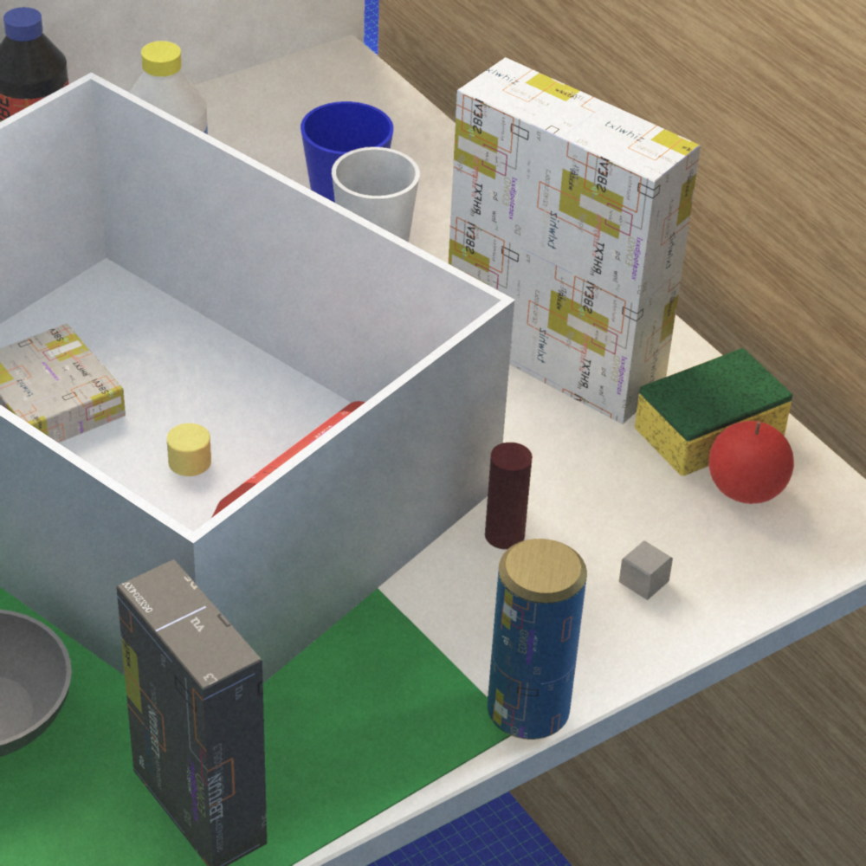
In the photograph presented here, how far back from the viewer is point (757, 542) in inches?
57.63

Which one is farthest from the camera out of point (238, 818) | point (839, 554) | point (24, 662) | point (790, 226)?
point (790, 226)

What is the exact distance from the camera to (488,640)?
1.387 metres

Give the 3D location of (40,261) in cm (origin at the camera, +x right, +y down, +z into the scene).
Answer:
(-30.0, -13.1, 160.4)

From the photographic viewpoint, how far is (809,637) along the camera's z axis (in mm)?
1726

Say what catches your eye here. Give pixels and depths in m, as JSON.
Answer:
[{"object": "box", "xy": [58, 384], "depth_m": 1.510}, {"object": "sponge", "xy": [708, 407], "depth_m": 1.505}]

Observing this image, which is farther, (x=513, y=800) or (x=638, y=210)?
(x=513, y=800)

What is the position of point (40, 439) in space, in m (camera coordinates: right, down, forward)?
(-0.236, 0.004, 1.263)

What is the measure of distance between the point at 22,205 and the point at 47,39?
0.197 m

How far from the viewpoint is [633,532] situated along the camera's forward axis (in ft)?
4.813

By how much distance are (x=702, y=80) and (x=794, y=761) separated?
608 millimetres

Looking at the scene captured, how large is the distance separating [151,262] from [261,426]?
0.188m

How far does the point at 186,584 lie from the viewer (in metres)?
1.183

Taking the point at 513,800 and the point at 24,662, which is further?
the point at 513,800

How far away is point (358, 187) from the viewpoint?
164.1 cm

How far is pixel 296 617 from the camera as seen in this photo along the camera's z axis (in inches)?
52.92

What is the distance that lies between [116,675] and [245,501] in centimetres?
19.2

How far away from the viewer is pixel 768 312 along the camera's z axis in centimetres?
161.3
